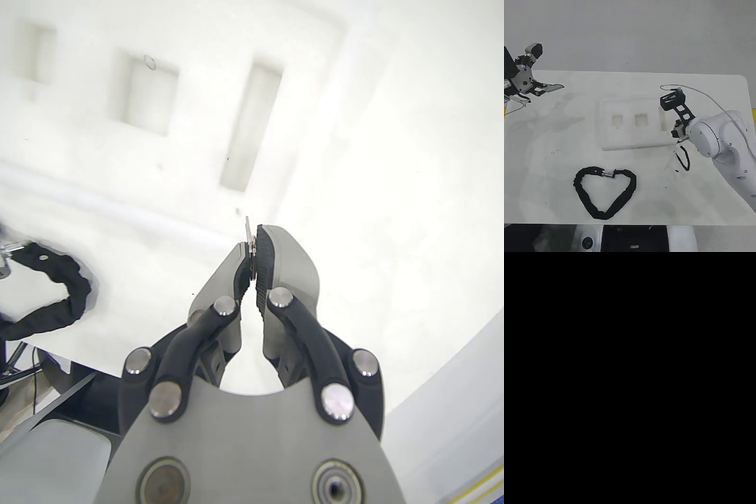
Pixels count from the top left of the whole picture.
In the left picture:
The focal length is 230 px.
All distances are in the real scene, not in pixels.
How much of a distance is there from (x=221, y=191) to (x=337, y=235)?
0.129 metres

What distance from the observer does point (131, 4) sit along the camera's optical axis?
0.143 meters

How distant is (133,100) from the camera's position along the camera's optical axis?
0.171m

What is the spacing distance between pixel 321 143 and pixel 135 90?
0.519 ft

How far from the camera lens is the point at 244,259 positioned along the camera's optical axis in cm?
11.1

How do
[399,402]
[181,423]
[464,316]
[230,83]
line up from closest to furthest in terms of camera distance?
[181,423], [230,83], [464,316], [399,402]

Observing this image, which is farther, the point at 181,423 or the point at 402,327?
the point at 402,327

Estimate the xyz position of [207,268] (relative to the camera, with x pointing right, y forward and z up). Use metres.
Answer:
(-0.052, 0.264, -0.020)

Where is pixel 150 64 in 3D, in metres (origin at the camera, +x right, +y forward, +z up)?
(-0.076, 0.160, 0.137)

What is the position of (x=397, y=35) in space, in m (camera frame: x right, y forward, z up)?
(0.118, 0.163, 0.176)

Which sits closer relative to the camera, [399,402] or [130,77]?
[130,77]

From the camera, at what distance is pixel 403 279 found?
0.256 m

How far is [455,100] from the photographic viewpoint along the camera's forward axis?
0.179 meters

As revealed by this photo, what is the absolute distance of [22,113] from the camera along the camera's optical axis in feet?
0.564

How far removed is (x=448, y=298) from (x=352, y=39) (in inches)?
11.61

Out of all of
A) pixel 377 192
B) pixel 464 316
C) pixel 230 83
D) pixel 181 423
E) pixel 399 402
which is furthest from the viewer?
pixel 399 402

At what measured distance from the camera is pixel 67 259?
25.3 centimetres

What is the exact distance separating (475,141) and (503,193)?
0.226 feet

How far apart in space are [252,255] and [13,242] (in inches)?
12.15

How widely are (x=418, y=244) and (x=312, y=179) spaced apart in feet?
0.457

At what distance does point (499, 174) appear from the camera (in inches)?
7.93

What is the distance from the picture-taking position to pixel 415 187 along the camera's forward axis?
0.213 m

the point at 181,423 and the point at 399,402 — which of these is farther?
the point at 399,402
